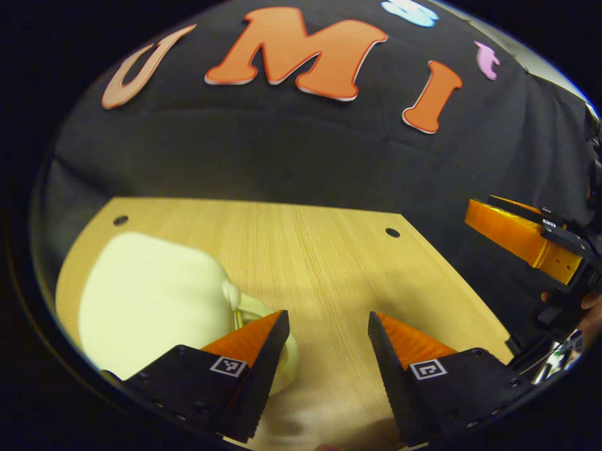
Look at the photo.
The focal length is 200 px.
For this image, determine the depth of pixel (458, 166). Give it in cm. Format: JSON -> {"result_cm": 58.4}
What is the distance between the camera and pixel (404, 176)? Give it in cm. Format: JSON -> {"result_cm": 62.0}
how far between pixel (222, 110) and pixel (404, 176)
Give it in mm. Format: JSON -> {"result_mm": 618}
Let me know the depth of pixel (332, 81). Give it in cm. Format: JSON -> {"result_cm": 36.1}
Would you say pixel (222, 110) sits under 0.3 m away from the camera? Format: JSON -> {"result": false}
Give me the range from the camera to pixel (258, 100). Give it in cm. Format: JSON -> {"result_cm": 39.0}
